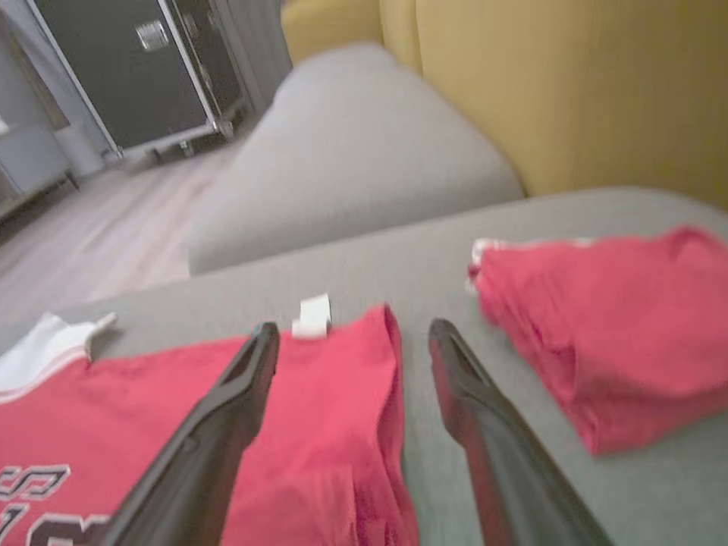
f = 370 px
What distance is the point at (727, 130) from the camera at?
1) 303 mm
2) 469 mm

2)

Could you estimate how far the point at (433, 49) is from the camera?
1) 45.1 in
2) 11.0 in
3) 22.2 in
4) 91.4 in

1)

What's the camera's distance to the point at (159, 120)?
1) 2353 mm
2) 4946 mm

1)

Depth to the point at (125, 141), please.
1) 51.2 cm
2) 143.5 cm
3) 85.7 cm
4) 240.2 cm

4)

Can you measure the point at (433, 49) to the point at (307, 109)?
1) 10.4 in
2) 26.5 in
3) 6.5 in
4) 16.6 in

4)

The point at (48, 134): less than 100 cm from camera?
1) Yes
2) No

2)

